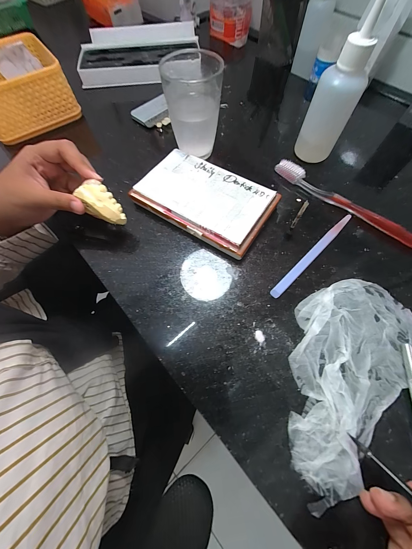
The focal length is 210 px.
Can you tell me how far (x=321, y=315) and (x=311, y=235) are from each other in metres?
0.092

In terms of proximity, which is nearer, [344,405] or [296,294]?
[344,405]

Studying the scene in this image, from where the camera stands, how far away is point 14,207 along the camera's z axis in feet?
0.689

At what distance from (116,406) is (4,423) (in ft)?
0.616

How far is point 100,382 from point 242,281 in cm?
25.7

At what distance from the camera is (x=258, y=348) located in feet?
0.627

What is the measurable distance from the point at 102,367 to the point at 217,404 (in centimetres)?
22.6

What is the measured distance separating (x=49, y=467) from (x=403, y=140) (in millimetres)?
581

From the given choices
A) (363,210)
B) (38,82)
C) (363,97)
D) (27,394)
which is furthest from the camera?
(363,97)

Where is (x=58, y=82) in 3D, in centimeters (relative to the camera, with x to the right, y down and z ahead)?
(-20.3, -26.4, 29.0)

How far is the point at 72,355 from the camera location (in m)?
0.294

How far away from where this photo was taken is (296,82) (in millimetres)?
387

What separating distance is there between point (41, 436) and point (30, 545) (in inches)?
2.23

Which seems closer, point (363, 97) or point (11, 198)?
point (11, 198)

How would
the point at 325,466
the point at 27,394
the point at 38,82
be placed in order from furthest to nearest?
the point at 38,82 > the point at 27,394 > the point at 325,466

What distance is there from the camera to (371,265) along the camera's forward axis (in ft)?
0.732

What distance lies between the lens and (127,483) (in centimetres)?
31.4

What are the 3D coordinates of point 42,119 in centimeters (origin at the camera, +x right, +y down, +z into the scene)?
(-24.1, -22.8, 30.9)

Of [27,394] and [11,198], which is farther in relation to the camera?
[11,198]

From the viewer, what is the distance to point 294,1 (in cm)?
35.3

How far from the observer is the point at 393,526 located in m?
0.129

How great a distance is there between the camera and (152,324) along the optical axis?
20.1 cm

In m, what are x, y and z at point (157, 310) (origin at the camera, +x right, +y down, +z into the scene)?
(-0.047, 0.036, 0.207)
